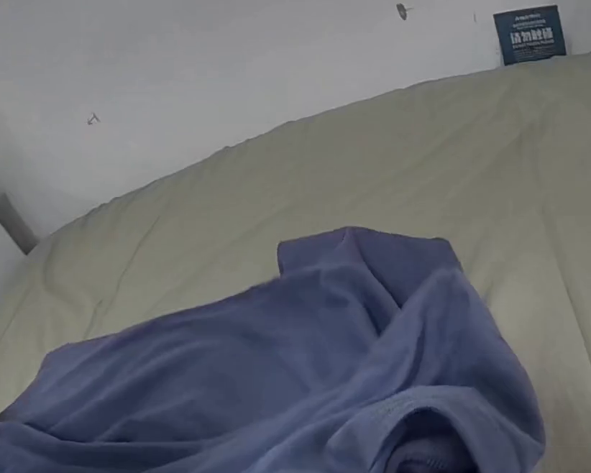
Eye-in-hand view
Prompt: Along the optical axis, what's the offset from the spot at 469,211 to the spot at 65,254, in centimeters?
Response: Roughly 61.3 cm.

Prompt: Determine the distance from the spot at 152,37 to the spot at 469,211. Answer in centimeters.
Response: 105.9 cm or so.

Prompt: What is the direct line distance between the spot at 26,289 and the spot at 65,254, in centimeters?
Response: That's roughly 14.4 cm.

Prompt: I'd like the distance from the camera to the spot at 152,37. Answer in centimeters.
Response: Looks like 107.4 cm.

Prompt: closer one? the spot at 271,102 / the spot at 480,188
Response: The spot at 480,188, I think.

